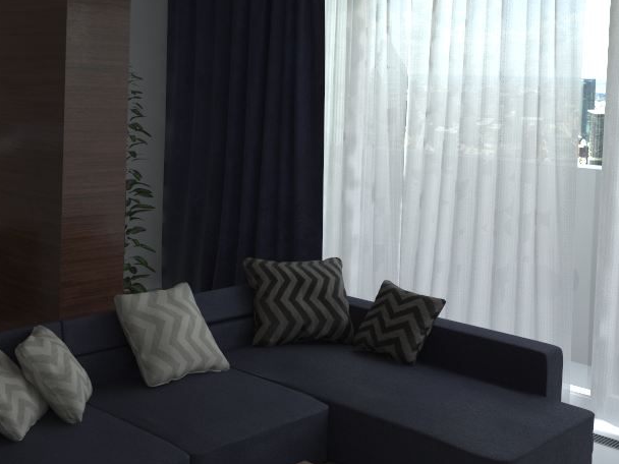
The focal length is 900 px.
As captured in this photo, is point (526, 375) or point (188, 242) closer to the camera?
point (526, 375)

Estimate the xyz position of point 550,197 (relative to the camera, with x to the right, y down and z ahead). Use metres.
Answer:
(1.31, -0.19, 5.02)

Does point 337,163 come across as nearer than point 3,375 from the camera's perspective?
No

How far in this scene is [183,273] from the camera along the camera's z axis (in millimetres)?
6930

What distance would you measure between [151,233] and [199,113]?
3.42ft

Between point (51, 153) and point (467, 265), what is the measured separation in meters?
2.52

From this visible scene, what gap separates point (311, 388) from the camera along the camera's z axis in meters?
4.30

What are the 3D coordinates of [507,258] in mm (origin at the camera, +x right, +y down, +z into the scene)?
(1115, 144, 5216)

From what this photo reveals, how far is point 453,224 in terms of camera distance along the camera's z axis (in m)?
5.36

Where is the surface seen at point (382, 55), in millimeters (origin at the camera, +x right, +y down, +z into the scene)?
(459, -1108, 5600)

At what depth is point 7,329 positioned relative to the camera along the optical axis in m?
5.59

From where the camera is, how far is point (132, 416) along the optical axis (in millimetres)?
3840

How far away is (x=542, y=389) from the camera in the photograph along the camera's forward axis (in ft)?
14.5

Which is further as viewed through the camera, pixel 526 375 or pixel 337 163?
pixel 337 163

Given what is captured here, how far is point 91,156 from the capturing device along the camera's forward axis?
5.20 metres

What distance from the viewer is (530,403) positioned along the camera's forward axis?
168 inches

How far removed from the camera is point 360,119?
582 centimetres

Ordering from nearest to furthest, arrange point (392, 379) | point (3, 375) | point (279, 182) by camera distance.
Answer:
point (3, 375)
point (392, 379)
point (279, 182)

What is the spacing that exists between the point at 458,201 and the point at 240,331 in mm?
1488

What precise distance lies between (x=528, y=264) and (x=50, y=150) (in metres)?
2.80

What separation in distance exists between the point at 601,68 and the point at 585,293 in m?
1.22

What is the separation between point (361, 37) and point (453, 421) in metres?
2.72

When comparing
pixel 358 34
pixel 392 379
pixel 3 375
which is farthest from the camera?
pixel 358 34
